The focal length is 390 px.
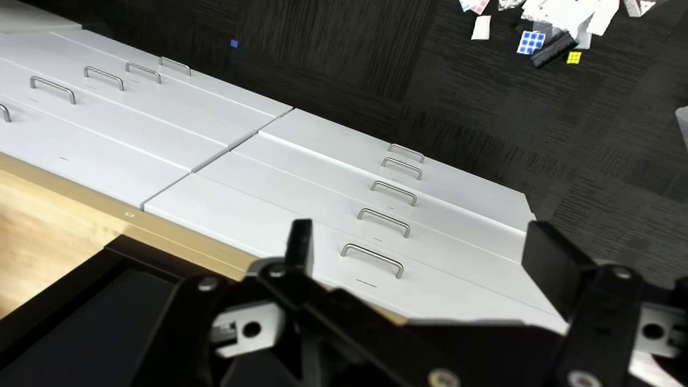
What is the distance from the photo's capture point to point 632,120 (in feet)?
3.97

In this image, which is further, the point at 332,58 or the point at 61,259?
the point at 332,58

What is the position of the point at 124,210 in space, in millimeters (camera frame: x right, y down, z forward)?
(-358, 25, 636)

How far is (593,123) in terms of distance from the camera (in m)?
1.24

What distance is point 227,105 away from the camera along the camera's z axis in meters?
1.16

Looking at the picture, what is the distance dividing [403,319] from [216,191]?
41.6 centimetres

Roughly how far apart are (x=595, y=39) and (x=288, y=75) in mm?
960

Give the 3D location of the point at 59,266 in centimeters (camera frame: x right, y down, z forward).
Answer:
(-50.5, 12.6, 69.5)

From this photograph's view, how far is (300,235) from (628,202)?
1.51 m

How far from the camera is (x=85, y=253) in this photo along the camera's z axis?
66.4 cm

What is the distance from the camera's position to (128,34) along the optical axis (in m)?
1.49

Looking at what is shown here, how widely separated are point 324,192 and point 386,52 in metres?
0.64

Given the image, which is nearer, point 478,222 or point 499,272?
point 499,272

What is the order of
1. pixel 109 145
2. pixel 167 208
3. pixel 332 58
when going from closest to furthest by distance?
pixel 167 208, pixel 109 145, pixel 332 58

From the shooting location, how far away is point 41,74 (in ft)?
3.18

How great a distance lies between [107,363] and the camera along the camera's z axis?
0.46m

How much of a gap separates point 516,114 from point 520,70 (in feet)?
0.45

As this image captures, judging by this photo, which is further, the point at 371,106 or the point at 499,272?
the point at 371,106

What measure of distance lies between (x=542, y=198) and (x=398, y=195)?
683 mm

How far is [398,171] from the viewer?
1.10 m

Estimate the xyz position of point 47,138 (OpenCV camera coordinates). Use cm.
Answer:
(-56.1, -10.5, 73.9)

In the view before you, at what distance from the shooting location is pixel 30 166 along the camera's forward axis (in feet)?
2.15

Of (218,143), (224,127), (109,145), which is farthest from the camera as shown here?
(224,127)
